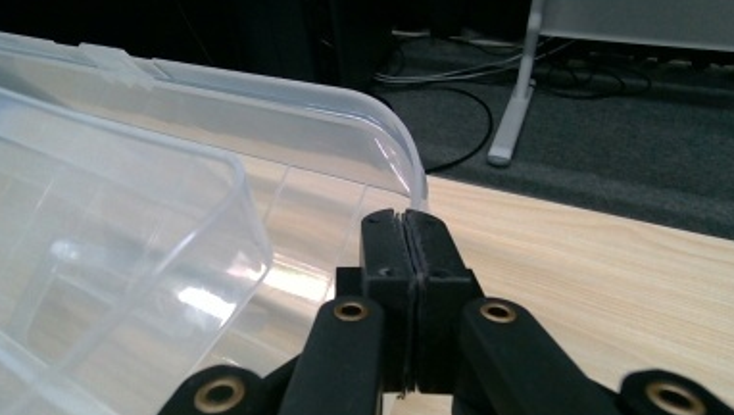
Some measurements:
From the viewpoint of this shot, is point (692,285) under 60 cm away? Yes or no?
Yes
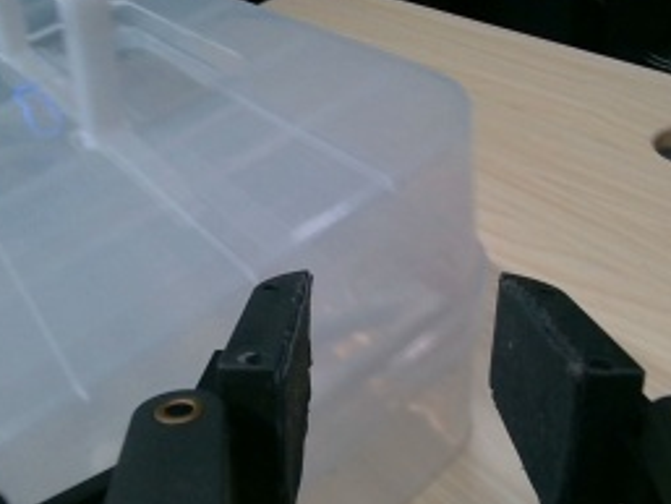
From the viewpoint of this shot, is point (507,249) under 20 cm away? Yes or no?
No
